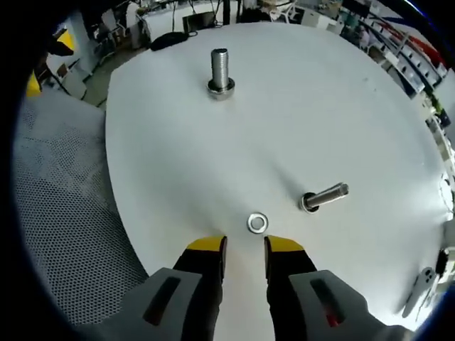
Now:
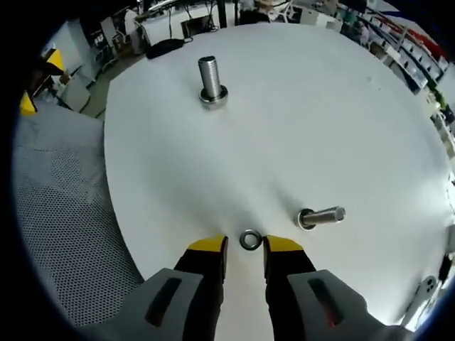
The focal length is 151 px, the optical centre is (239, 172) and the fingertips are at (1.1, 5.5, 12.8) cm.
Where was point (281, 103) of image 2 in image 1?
[284, 98]
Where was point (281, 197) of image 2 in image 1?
[285, 181]
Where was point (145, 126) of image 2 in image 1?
[150, 114]
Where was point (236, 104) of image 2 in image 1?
[242, 96]
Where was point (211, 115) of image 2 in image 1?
[218, 105]
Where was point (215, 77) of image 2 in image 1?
[224, 69]
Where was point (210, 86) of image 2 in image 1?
[219, 77]
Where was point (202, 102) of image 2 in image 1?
[210, 93]
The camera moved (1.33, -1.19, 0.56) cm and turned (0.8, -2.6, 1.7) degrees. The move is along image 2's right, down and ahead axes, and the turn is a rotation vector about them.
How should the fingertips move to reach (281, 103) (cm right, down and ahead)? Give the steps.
In image 1: (284, 98)
Lens distortion: too large to triangulate
Depth by eye ~ 18.5 cm
Right of the camera ~ 5.7 cm
Down from the camera ~ -9.4 cm
Offset = (right, down, depth) - fingertips = (5.7, -9.4, 18.5) - (1.1, 5.5, 12.8) = (4.6, -14.9, 5.7) cm
Between the fingers? no
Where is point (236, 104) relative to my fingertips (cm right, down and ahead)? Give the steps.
In image 1: (242, 96)
Lens distortion: small
With the camera's turn undone = (242, 96) rotated by (-0.8, 2.6, -1.7) degrees = (247, 98)
Parallax in x = 247 - 236 = 11 px
Pixels from centre = 247 - 239 = 8 px
Depth = (focal length * move right - pixels from centre * move ahead) / parallax = (151 * 1.33 - 8 * 0.56) / 11 = (200.83 - 4.48) / 11 = 196.35 / 11 = 17.8 cm
Right of the camera ~ -0.4 cm
Down from the camera ~ -8.7 cm
Offset = (right, down, depth) - fingertips = (-0.4, -8.7, 17.8) - (1.1, 5.5, 12.8) = (-1.5, -14.2, 5.0) cm
Between the fingers? no
